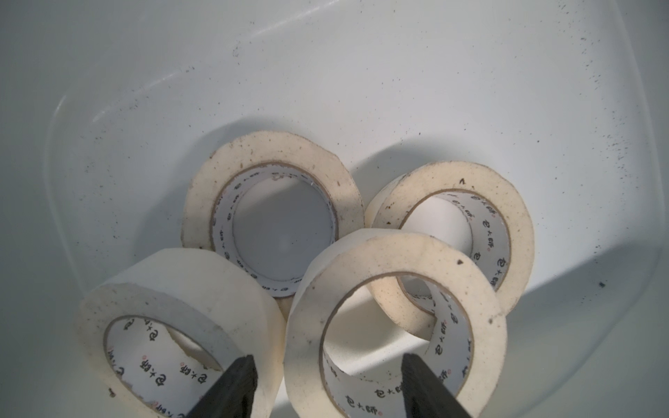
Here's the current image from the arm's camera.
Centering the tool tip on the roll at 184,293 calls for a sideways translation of three inches to the left.
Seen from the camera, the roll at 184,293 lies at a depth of four inches.
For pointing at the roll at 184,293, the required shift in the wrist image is up.
